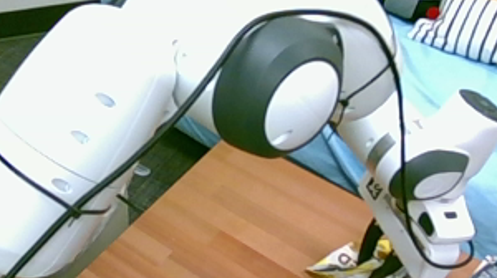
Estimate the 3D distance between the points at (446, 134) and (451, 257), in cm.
18.9
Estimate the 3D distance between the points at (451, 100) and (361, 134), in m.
0.12
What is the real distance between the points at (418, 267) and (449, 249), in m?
0.05
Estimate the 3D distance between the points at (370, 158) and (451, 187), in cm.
10.6
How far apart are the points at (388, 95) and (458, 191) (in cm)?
32.1
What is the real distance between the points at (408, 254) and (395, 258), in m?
0.04
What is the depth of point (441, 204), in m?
0.85
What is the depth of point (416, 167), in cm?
75.0
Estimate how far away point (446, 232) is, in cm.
83.4
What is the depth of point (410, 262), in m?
0.90
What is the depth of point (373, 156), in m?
0.79
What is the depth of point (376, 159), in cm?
78.4
